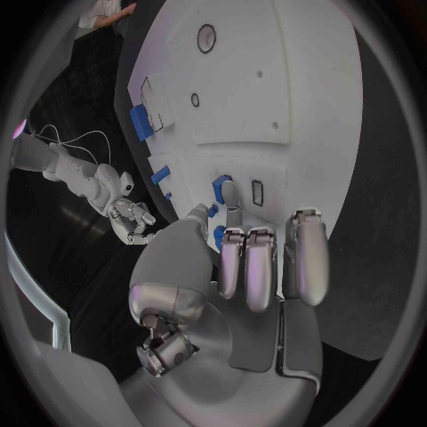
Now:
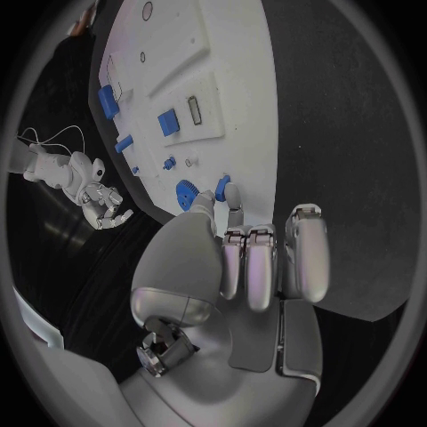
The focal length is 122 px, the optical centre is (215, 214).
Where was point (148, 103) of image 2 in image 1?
[194, 148]
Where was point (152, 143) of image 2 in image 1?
[193, 184]
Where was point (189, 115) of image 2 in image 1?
[249, 192]
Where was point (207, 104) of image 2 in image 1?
[273, 196]
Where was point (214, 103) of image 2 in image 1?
[281, 199]
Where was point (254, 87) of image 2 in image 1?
[322, 202]
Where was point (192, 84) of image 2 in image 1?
[262, 171]
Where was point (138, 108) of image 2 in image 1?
[180, 145]
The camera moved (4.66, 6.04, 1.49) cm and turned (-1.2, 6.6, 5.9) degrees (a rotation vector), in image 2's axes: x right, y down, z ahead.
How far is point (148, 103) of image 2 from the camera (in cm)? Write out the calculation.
Match in image 1: (194, 148)
Lens distortion: too large to triangulate
Depth ≈ 13.4 cm
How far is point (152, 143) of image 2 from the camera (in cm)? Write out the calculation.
Match in image 1: (193, 184)
Lens distortion: too large to triangulate
Depth ≈ 18.7 cm
